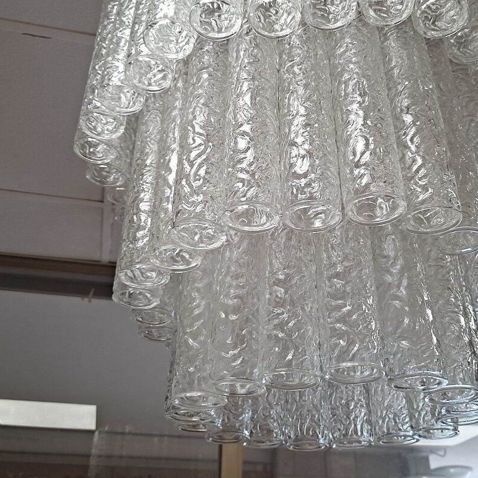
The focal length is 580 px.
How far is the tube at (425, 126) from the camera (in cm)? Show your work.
Opposite edges: (407, 19), (433, 233)
Physical size ≈ 22.8 cm
Apparent size = √((433 - 407)² + (233 - 19)²) = 216 px
Distance = focal length × physical size / apparent size = 580 × 22.8 / 216 = 61.2 cm
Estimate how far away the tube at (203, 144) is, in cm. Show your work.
Opposite edges: (202, 37), (198, 250)
Physical size ≈ 22.4 cm
Apparent size = √((202 - 198)² + (250 - 37)²) = 213 px
Distance = focal length × physical size / apparent size = 580 × 22.4 / 213 = 61.0 cm
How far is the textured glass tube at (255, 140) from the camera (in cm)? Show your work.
Opposite edges: (247, 23), (246, 231)
Physical size ≈ 21.3 cm
Apparent size = √((247 - 246)² + (231 - 23)²) = 208 px
Distance = focal length × physical size / apparent size = 580 × 21.3 / 208 = 59.4 cm
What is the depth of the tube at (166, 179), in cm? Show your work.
Opposite edges: (179, 62), (194, 267)
Physical size ≈ 23.0 cm
Apparent size = √((194 - 179)² + (267 - 62)²) = 206 px
Distance = focal length × physical size / apparent size = 580 × 23.0 / 206 = 64.8 cm
